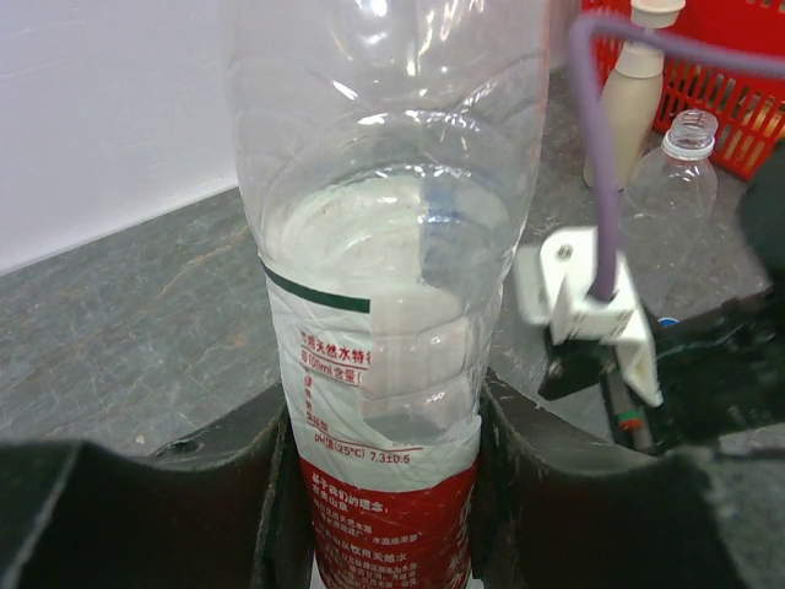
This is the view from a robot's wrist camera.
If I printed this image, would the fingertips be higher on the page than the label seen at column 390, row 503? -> yes
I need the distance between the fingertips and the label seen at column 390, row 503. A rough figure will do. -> 66 millimeters
